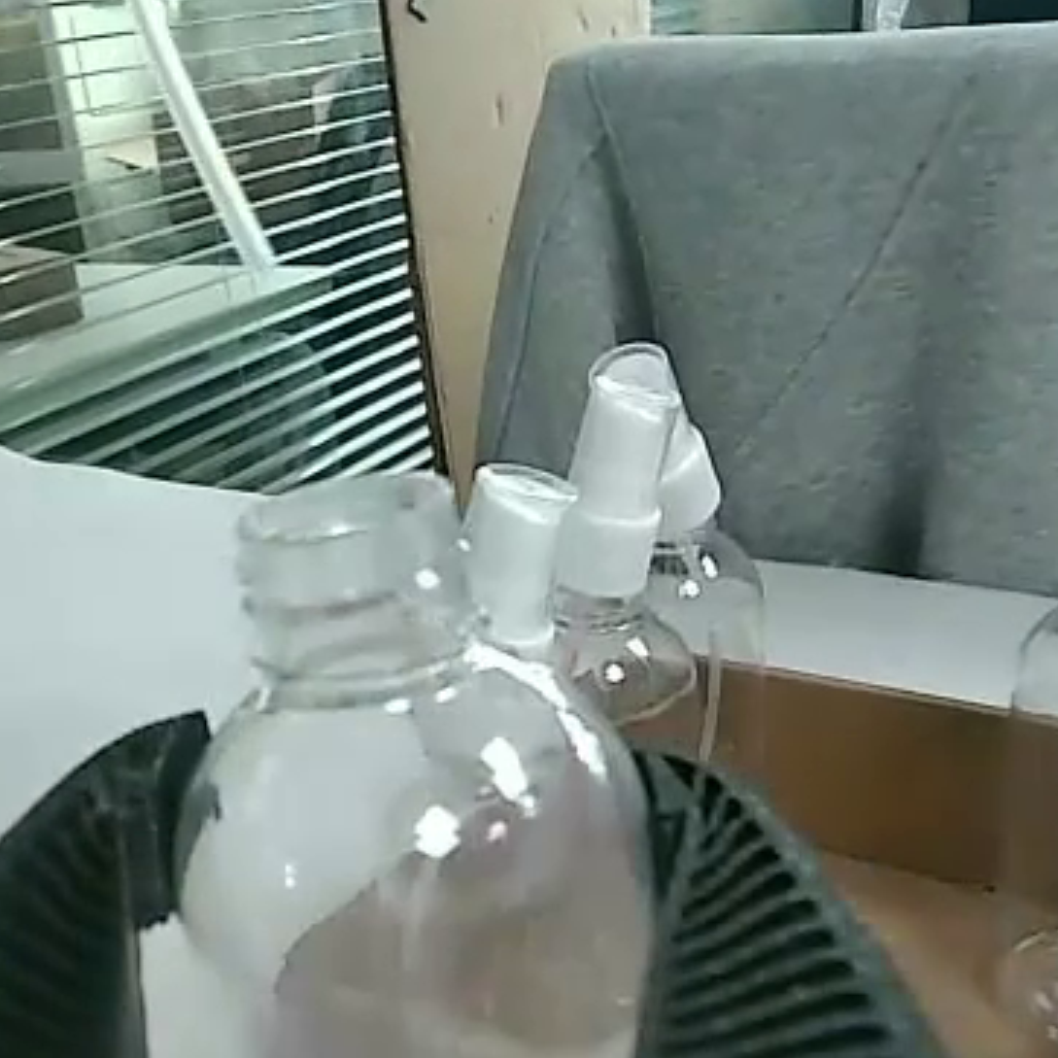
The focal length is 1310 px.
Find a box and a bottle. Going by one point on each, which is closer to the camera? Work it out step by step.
Box: pixel (884, 776), depth ≈ 34.5 cm
Bottle: pixel (418, 902), depth ≈ 11.2 cm
Comparison: 11.2 < 34.5
Closer: bottle
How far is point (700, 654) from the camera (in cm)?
31.4
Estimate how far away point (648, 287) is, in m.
0.57
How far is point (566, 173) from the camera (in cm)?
55.9
